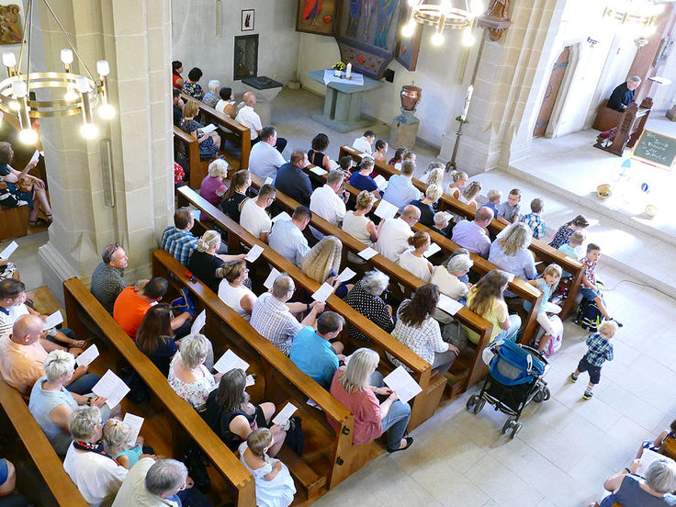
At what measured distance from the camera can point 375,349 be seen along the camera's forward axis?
17.9 ft

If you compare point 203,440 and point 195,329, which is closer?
point 203,440

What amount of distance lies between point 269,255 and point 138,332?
1778 mm

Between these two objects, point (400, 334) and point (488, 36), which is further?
point (488, 36)

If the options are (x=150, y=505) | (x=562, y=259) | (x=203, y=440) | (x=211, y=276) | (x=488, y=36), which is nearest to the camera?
(x=150, y=505)

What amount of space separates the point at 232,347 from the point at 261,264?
1.21m

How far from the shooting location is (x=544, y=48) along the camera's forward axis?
944cm

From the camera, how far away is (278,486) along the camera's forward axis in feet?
13.2

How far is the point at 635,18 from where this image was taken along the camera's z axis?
9382 mm

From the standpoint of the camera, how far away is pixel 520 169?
1033 centimetres

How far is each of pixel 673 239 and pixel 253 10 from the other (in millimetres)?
8481

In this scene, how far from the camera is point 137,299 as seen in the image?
486 cm

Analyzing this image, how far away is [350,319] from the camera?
5332 millimetres

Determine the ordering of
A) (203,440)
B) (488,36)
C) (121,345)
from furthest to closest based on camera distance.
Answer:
(488,36) → (121,345) → (203,440)

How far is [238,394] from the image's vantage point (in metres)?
3.94

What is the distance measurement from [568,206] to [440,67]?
129 inches

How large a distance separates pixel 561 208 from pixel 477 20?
10.4 feet

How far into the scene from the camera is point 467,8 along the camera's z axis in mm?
9875

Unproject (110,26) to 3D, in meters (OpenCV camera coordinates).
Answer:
(-1.80, -1.80, 4.75)

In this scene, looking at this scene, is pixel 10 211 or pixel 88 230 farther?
pixel 10 211

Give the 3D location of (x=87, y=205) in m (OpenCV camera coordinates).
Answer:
(-2.37, -0.46, 5.66)

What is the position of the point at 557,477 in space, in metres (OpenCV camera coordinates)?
(1.84, 1.88, 5.23)

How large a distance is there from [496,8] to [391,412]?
6.73m
